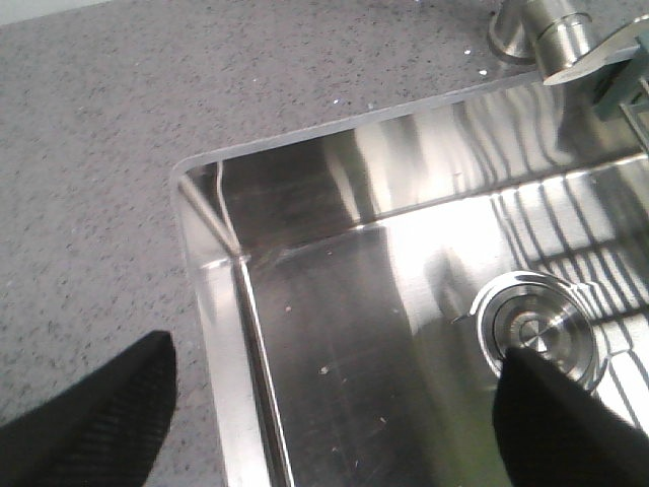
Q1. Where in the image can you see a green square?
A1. I can't find the green square in this picture.

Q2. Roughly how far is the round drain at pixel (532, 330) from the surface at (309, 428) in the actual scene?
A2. It comes to 24.0 cm.

